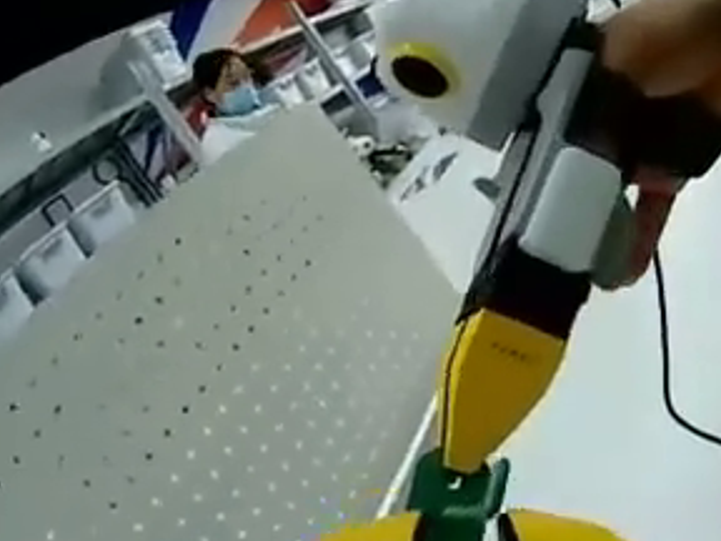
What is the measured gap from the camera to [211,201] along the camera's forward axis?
484mm

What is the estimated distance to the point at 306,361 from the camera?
506 millimetres

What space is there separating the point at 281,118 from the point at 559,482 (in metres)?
0.465

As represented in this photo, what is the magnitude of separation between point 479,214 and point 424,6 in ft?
3.026

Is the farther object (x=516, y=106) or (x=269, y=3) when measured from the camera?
(x=269, y=3)

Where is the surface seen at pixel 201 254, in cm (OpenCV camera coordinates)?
(-14.4, -1.4, 46.2)

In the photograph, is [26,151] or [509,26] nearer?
[509,26]

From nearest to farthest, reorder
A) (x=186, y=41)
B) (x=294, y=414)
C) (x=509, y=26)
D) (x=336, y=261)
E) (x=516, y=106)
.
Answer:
(x=509, y=26) → (x=516, y=106) → (x=294, y=414) → (x=336, y=261) → (x=186, y=41)

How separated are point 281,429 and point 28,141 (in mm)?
2973

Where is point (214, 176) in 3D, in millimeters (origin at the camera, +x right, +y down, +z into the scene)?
(-144, -89, 494)

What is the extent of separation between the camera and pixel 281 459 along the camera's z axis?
0.452 metres

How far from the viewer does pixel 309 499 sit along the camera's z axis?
0.456m

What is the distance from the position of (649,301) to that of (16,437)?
585 millimetres

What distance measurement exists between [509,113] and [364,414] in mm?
408

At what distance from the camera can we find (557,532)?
0.089 meters

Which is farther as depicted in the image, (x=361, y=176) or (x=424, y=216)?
(x=424, y=216)

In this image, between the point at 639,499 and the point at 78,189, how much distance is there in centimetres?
314.4

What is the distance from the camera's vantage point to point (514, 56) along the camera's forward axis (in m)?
0.160

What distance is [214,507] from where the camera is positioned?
15.53 inches

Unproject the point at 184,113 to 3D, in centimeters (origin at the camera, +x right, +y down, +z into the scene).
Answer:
(-113.5, -96.0, 310.4)

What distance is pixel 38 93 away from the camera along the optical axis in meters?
2.678

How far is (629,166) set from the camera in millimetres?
137

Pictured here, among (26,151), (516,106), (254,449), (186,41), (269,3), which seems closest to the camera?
(516,106)
